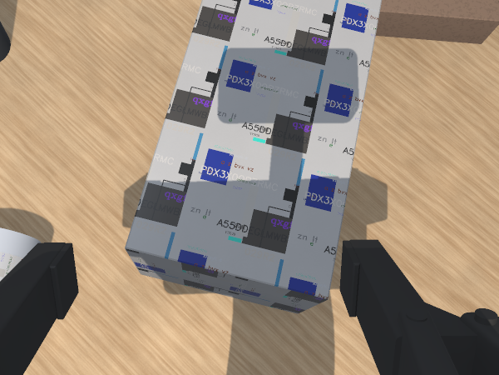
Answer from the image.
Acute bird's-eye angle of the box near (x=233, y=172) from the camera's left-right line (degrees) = 77°
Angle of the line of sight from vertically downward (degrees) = 20°
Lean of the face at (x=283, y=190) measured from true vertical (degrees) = 90°
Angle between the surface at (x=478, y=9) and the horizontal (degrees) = 0°
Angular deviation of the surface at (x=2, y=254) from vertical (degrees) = 56°
